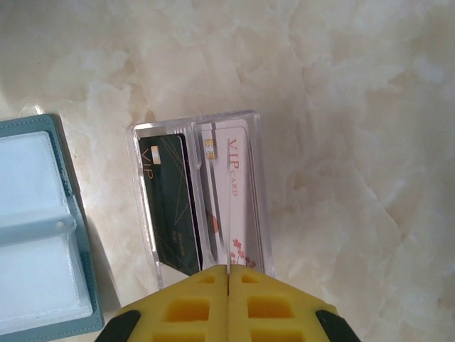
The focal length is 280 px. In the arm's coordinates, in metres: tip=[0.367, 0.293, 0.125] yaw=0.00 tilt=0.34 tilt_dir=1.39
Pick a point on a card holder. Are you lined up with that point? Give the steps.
Card holder: pixel (47, 286)
Going straight down, the gripper lands at: (220, 221)
Error right in the picture ≈ -0.115 m
Error up in the picture ≈ -0.049 m
Picture right, in the arm's axes = (cos(yaw), sin(yaw)) = (cos(0.00), sin(0.00)) = (1.000, 0.000)
Picture up, in the arm's axes = (-sin(yaw), cos(yaw)) = (0.000, 1.000)
Move = error right * picture right + error up * picture up = -0.115 * (1.000, 0.000) + (-0.049) * (0.000, 1.000) = (-0.115, -0.049) m
Goal = tip + move = (0.367, 0.293) + (-0.115, -0.049) = (0.252, 0.244) m
Length of the move = sqrt((-0.115)^2 + (-0.049)^2) = 0.125 m
Lined up (within 0.02 m)? 0.125 >= 0.02, so no
